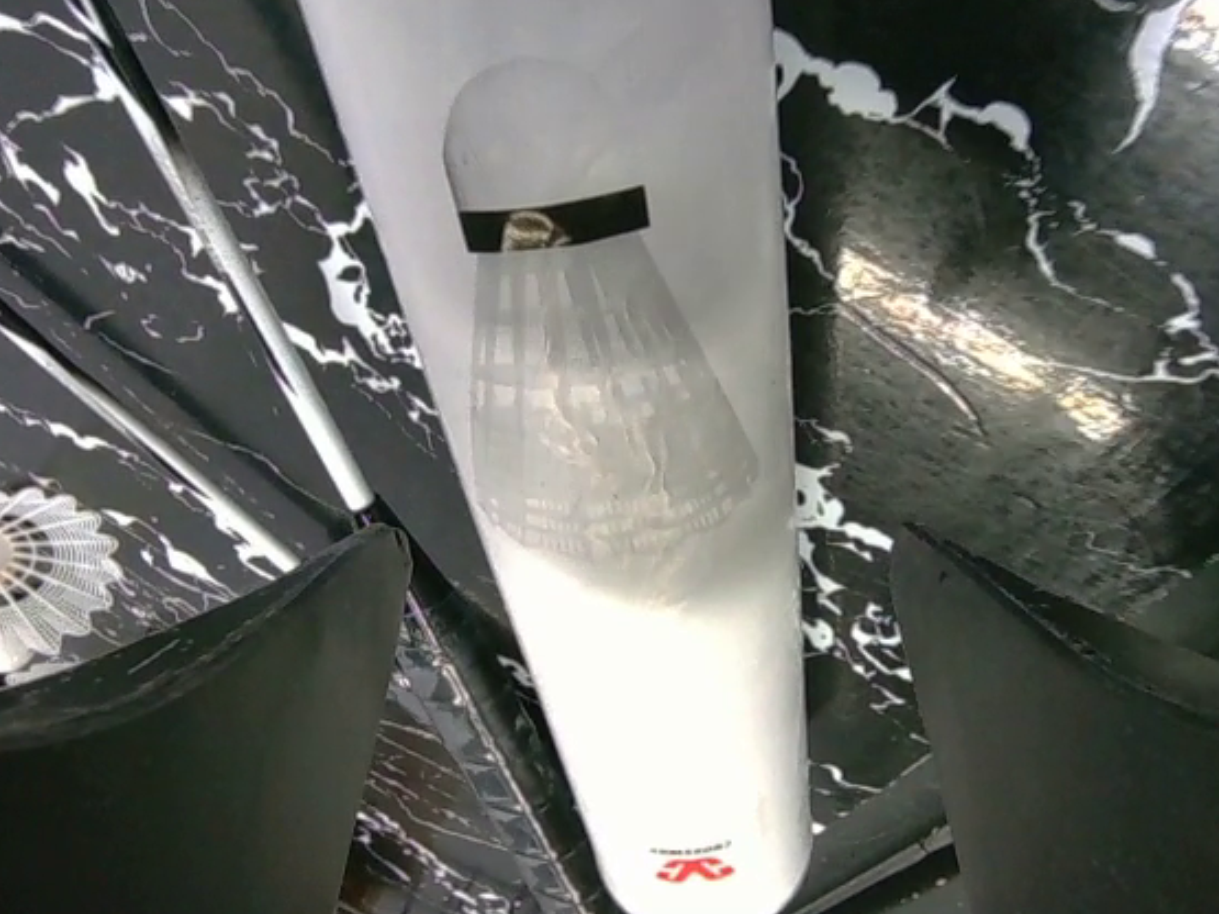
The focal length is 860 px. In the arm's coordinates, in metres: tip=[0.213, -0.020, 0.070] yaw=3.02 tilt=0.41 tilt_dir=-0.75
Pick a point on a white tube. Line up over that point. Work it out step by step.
White tube: at (548, 67)
Spot straight below the gripper: (652, 546)
Gap right in the image ~ -0.011 m
Gap up in the image ~ 0.079 m
Image right, in the arm's axes = (cos(yaw), sin(yaw)) = (cos(3.02), sin(3.02)) = (-0.993, 0.121)
Image up, in the arm's axes = (-sin(yaw), cos(yaw)) = (-0.121, -0.993)
Move = gap right * image right + gap up * image up = -0.011 * (-0.993, 0.121) + 0.079 * (-0.121, -0.993) = (0.001, -0.080) m
New position = tip + move = (0.213, -0.020) + (0.001, -0.080) = (0.214, -0.100) m
Distance to move = sqrt(0.001**2 + (-0.080)**2) = 0.080 m
Lined up to begin with (within 0.02 m)? 0.080 >= 0.02, so no
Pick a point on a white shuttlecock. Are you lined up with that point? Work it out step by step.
White shuttlecock: at (34, 570)
Spot straight below the gripper: (652, 546)
Gap right in the image ~ -0.294 m
Gap up in the image ~ -0.147 m
Image right, in the arm's axes = (cos(yaw), sin(yaw)) = (cos(3.02), sin(3.02)) = (-0.993, 0.121)
Image up, in the arm's axes = (-sin(yaw), cos(yaw)) = (-0.121, -0.993)
Move = gap right * image right + gap up * image up = -0.294 * (-0.993, 0.121) + (-0.147) * (-0.121, -0.993) = (0.310, 0.110) m
New position = tip + move = (0.213, -0.020) + (0.310, 0.110) = (0.523, 0.090) m
Distance to move = sqrt(0.310**2 + 0.110**2) = 0.329 m
Lined up (within 0.02 m)? 0.329 >= 0.02, so no
